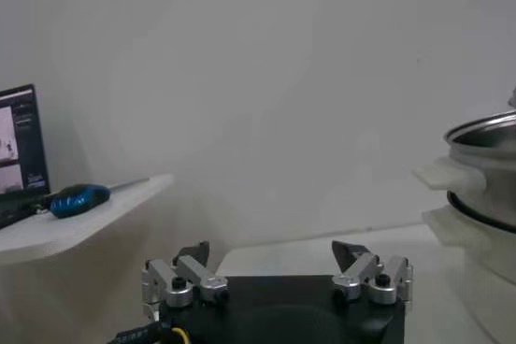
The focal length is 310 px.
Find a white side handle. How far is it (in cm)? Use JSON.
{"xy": [444, 175], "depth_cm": 30.6}
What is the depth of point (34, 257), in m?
0.327
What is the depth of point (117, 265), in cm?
82.6
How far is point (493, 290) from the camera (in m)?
0.311
